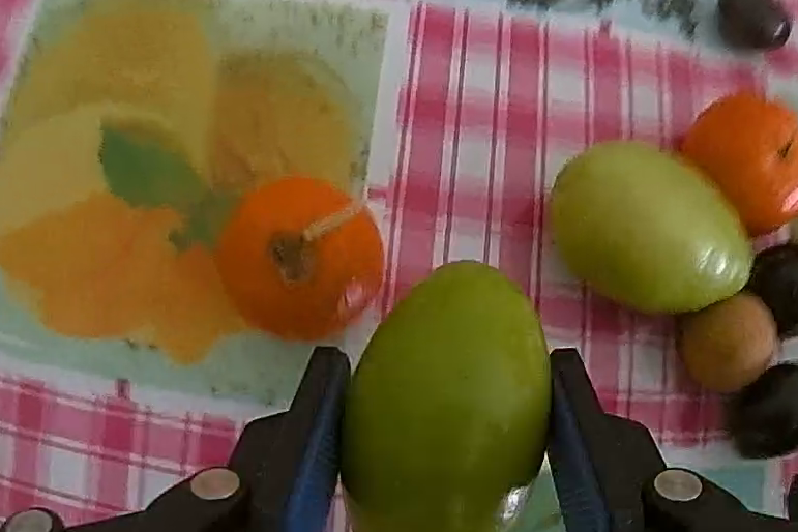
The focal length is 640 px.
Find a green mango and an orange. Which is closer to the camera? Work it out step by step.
Green mango: pixel (452, 385), depth ≈ 9.6 cm
Orange: pixel (297, 288), depth ≈ 12.9 cm
Compare the depths: 9.6 < 12.9
Closer to the camera: green mango
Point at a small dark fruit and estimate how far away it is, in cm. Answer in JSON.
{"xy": [779, 414], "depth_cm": 14.3}
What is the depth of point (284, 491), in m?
0.075
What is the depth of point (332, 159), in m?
0.170
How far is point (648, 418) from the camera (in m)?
0.160
